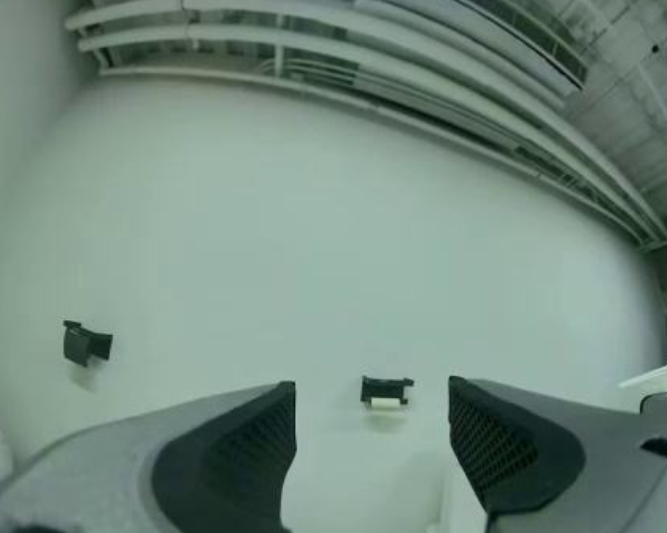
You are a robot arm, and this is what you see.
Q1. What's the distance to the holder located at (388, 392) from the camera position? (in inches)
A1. 32.7 in

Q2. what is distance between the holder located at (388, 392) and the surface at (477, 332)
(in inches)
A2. 21.8 in

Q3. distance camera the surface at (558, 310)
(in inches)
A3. 45.9 in

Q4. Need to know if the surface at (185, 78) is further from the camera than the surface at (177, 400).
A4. yes

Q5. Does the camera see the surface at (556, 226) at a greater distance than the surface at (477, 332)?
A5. yes

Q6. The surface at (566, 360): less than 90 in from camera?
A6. yes

